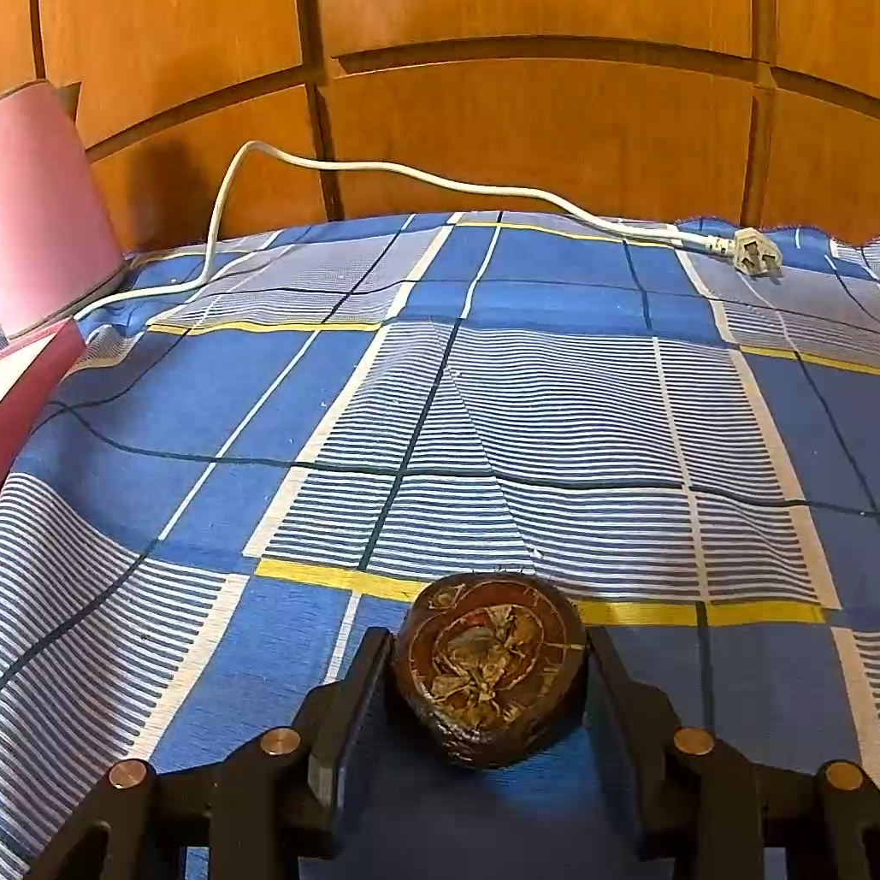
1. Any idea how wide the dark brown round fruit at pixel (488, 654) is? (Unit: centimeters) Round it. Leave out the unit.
4
